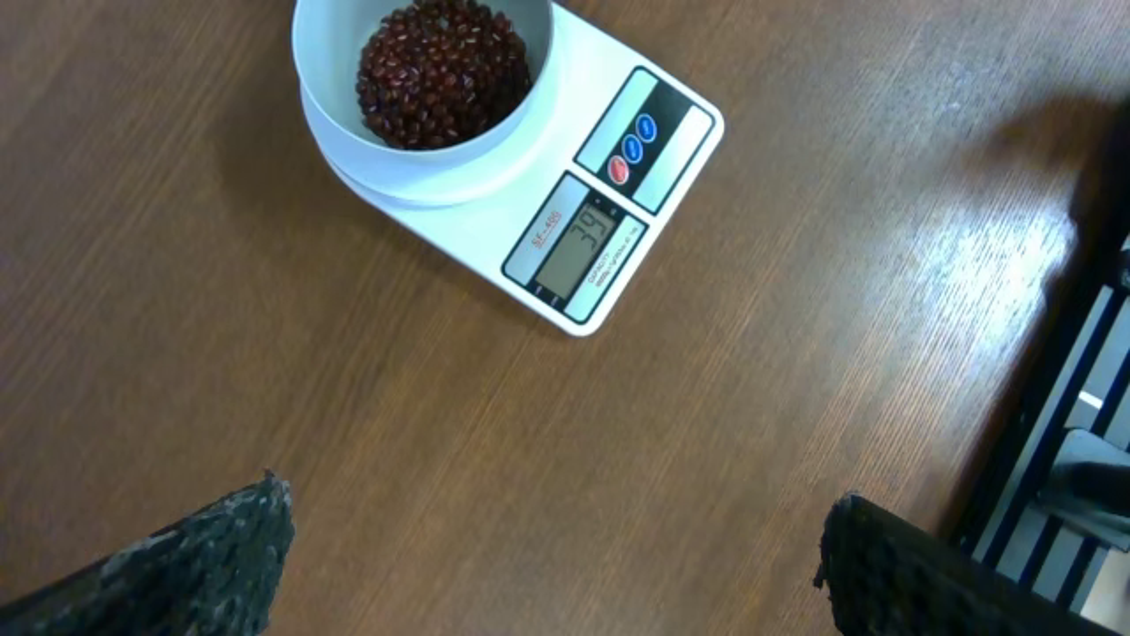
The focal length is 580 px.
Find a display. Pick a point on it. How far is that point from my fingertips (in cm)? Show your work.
Where the fingertips would meet: pixel (560, 521), depth: about 9.5 cm
Display: pixel (587, 235), depth: about 31.6 cm
Forward = object depth - fingertip depth = 31.6 - 9.5 = 22.1 cm
Right of the fingertips: about 1.3 cm
Down from the fingertips: about -7.9 cm
Straight-line distance = sqrt(forward^2 + right^2 + down^2) = sqrt(22.1^2 + 1.3^2 + (-7.9)^2) = 23.5 cm
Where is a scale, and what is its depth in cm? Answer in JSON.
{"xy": [587, 177], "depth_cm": 31.7}
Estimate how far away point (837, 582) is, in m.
0.10
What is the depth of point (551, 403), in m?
0.32
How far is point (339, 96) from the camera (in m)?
0.28
